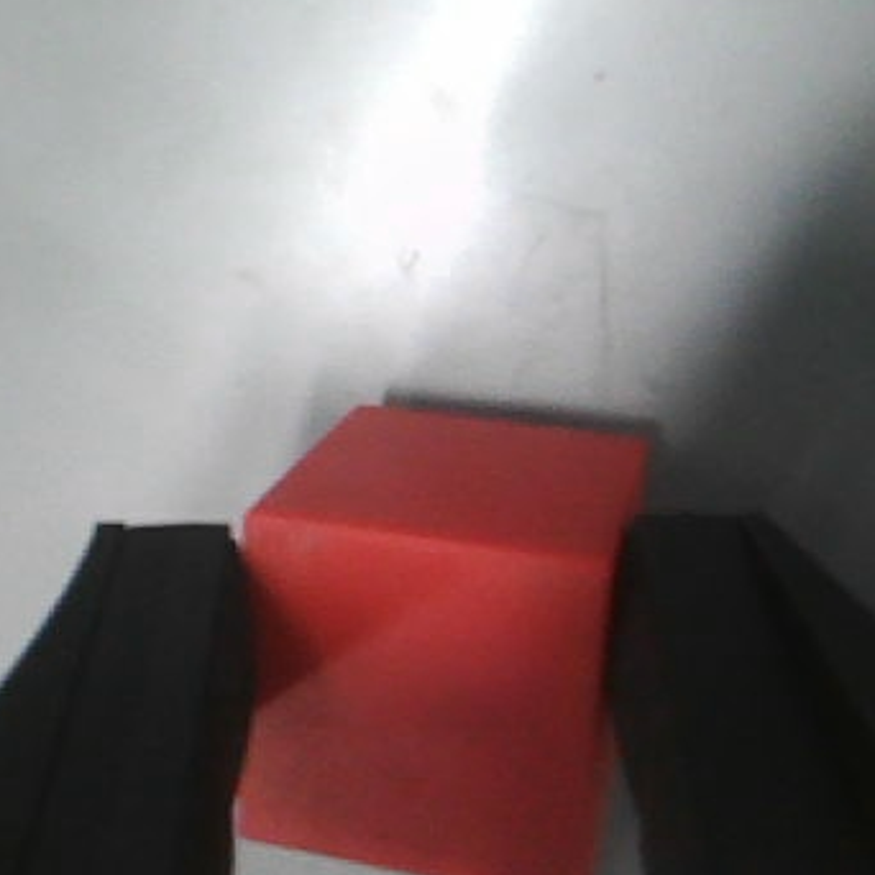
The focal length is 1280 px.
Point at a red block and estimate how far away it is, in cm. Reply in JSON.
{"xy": [433, 556], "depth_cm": 11.1}
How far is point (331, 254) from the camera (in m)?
0.163
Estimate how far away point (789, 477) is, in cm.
14.9
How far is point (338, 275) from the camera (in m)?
0.163
